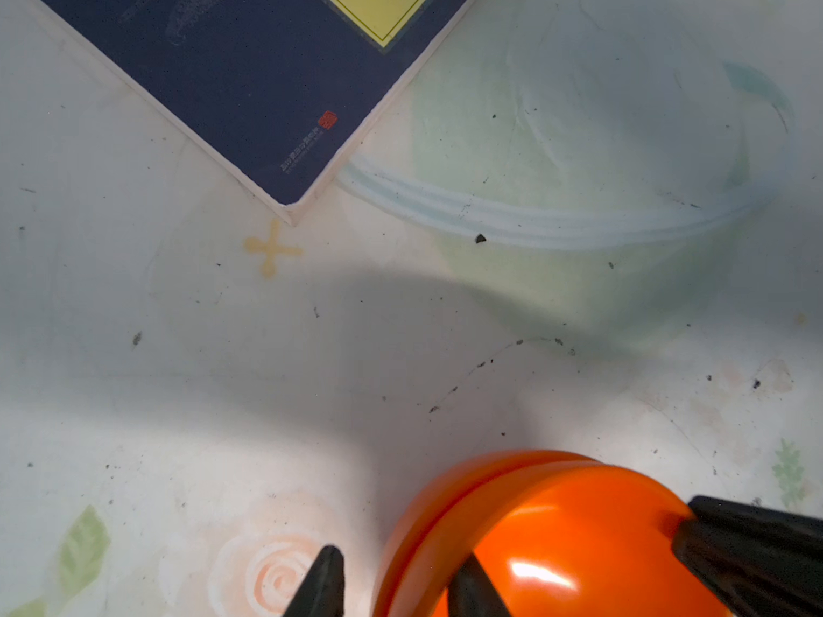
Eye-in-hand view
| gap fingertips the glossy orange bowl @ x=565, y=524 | 7.6 centimeters |
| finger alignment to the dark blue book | 4.9 centimeters left, 11.0 centimeters up |
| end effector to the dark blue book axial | 10.8 centimeters |
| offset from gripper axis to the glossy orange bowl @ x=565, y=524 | 6.3 centimeters right, 3.0 centimeters down |
